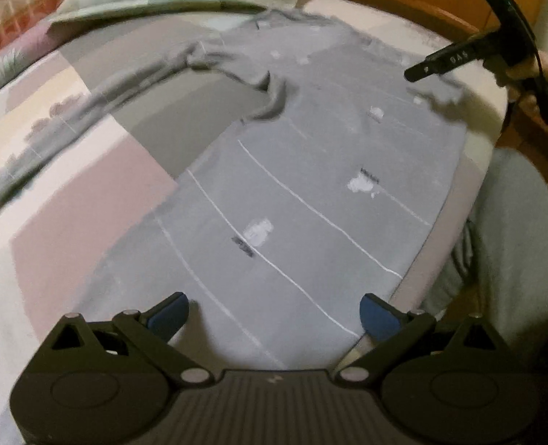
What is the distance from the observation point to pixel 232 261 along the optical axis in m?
0.172

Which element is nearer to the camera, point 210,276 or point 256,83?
point 210,276

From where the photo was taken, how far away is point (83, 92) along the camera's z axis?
0.296 meters

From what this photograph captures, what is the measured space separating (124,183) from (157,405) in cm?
20.2

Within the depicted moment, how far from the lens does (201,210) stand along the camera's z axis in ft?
0.622

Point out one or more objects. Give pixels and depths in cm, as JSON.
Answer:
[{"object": "grey long-sleeved shirt", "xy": [314, 190], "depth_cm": 20.1}, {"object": "patchwork bedsheet", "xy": [78, 212], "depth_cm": 18.9}]

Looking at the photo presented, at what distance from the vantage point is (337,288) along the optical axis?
0.539ft

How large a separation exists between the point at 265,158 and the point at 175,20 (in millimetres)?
485

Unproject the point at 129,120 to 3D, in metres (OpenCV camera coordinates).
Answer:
(-0.152, -0.109, 0.242)

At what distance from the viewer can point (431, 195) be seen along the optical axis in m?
0.204

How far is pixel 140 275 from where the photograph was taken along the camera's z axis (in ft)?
0.534

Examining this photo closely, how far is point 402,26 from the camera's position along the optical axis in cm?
46.2

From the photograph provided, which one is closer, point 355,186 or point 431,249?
point 431,249

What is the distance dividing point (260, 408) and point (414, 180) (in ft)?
0.723

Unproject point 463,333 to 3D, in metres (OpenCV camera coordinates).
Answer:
(0.059, 0.034, 0.064)

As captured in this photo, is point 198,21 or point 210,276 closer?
point 210,276

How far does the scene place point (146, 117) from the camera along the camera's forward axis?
0.241 metres

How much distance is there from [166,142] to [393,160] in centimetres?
20.5
